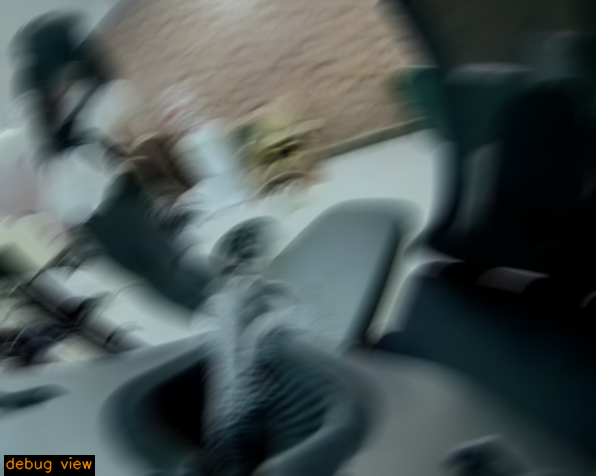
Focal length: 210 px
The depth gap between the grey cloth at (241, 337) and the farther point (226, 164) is 1.8 m.
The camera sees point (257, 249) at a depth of 1.3 m.
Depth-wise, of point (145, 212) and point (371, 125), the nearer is point (145, 212).
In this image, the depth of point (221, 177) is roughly 2.0 m.
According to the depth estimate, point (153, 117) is 1.8 m from the camera.
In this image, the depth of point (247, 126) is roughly 1.6 m.
